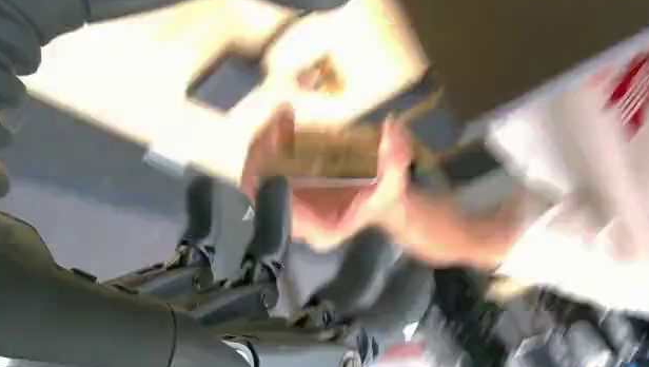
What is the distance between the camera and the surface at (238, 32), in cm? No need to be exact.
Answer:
43 centimeters.
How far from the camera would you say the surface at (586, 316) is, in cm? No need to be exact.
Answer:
367 centimeters.
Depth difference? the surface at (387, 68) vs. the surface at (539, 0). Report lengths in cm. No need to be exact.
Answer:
34 centimeters.
